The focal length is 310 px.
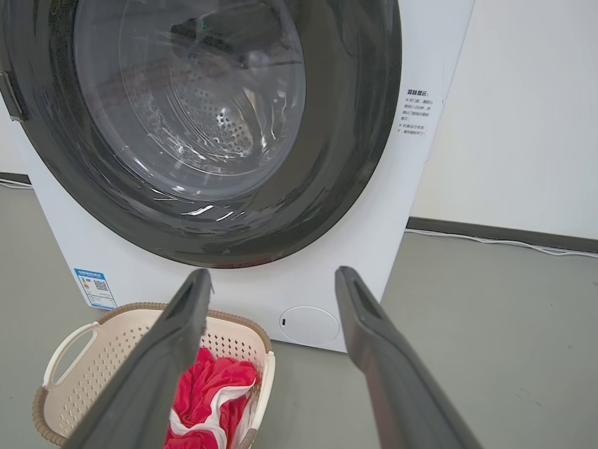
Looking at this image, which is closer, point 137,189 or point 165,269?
point 137,189

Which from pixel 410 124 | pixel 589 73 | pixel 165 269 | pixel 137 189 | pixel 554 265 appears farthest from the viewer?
pixel 554 265

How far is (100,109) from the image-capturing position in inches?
16.56

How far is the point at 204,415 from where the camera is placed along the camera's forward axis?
16.61 inches

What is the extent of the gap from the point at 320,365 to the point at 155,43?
0.607 m

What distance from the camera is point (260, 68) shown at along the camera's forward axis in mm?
382

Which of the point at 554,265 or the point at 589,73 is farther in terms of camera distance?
the point at 554,265

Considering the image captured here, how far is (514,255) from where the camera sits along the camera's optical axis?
2.955 ft

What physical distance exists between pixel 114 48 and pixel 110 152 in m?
0.146

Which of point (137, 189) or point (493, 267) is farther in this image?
point (493, 267)

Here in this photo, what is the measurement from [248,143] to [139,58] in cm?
18.9

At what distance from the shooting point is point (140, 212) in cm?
45.9

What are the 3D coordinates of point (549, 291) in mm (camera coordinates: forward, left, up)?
(786, -608, -163)

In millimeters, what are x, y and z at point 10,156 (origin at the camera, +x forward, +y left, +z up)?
(1054, 1118, 264)

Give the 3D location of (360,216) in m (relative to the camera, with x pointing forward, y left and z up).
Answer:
(0.439, -0.085, 0.011)

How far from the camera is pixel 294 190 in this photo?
1.302ft

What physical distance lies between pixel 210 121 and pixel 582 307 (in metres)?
0.911

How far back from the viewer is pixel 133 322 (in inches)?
20.26

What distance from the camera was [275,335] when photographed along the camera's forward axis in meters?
0.604

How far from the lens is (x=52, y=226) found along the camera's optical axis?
52.7 cm

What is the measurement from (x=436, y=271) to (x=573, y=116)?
0.495 meters

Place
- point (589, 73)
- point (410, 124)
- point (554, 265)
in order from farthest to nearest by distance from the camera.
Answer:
point (554, 265)
point (589, 73)
point (410, 124)

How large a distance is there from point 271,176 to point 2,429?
0.636m
